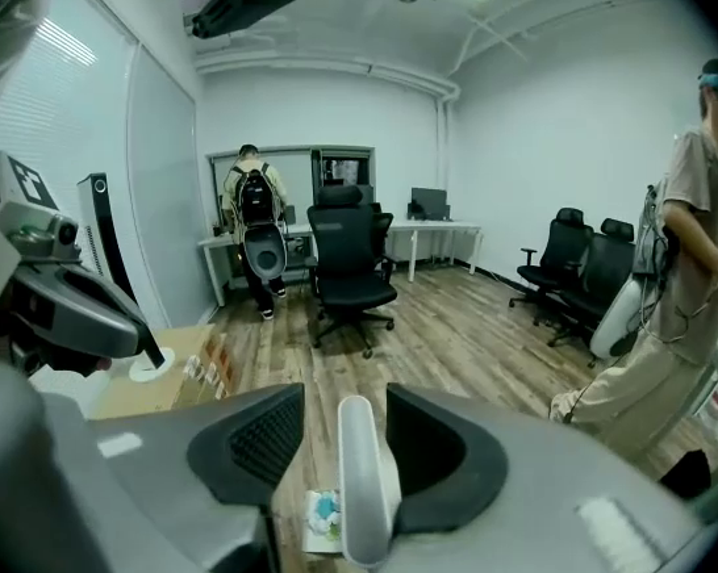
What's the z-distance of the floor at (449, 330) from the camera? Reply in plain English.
Maybe 167 centimetres.
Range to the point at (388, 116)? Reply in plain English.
The point at (388, 116) sits about 244 centimetres away.
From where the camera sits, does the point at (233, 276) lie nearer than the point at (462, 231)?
yes
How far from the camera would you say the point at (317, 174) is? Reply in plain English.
The camera is 257 centimetres from the point at (317, 174).
